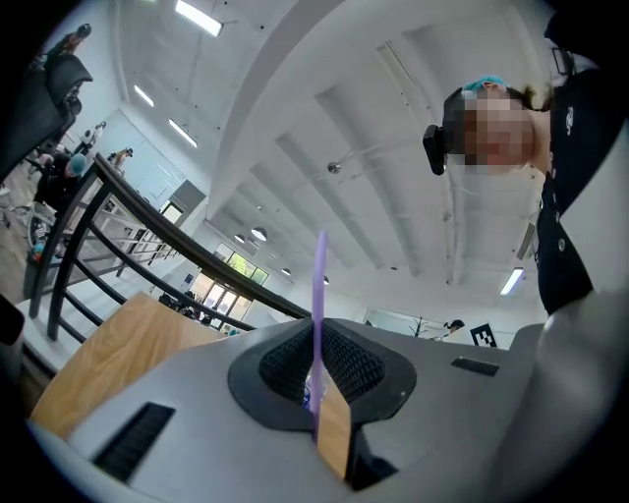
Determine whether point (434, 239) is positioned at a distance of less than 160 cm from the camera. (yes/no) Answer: No
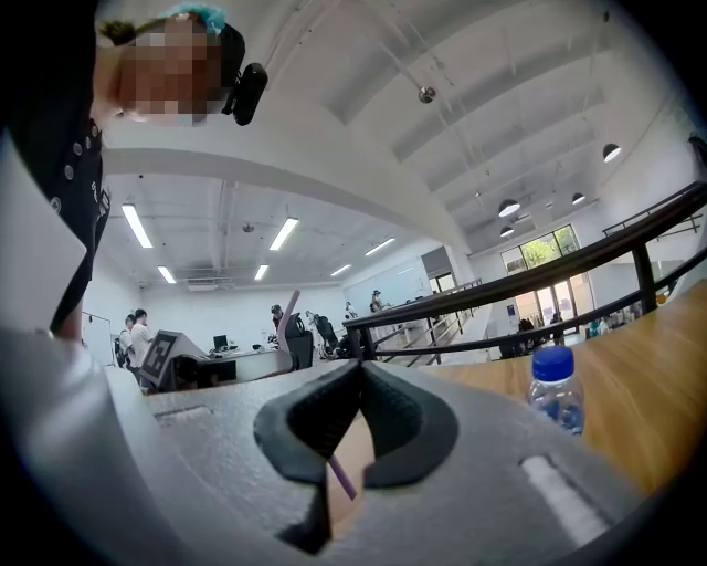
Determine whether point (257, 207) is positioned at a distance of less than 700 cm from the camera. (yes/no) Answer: Yes
